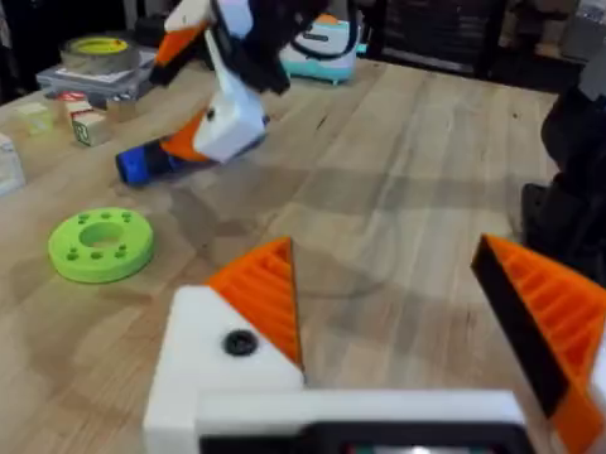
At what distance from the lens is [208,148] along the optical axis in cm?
37.1

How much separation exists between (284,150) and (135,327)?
32.4cm

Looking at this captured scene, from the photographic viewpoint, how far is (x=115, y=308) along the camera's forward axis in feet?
1.178

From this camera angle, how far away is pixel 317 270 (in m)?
0.420

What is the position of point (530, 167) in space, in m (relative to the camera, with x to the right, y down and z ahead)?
(0.298, -0.079, 0.622)

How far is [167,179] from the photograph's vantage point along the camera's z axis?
0.516 meters

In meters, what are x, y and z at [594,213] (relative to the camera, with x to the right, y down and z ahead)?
(0.251, -0.011, 0.413)

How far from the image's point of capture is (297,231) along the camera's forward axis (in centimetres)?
46.3

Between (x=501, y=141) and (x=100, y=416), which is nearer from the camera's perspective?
(x=100, y=416)

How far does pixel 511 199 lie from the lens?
55.0 centimetres

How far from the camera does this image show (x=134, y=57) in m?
0.694

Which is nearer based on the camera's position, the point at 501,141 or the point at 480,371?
the point at 480,371

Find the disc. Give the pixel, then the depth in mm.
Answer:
(102,244), 412 mm

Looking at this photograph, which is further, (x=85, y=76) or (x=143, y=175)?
(x=85, y=76)

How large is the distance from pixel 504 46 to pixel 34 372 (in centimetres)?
188.8

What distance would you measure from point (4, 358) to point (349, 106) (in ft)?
1.908

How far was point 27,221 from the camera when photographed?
0.432 metres

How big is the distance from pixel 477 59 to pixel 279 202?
1415 millimetres
